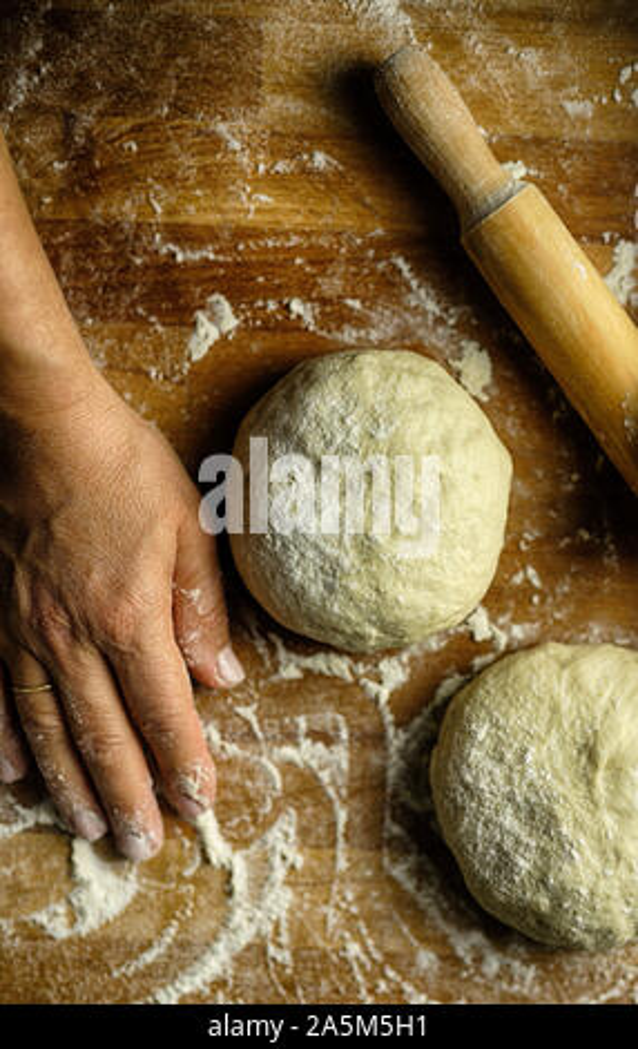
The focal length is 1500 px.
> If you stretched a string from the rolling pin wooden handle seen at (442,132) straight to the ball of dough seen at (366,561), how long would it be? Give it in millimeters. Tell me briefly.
Somewhere around 212 millimeters.
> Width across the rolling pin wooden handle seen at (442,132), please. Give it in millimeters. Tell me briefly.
Around 32 millimeters across.
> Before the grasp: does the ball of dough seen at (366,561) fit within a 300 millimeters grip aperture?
yes
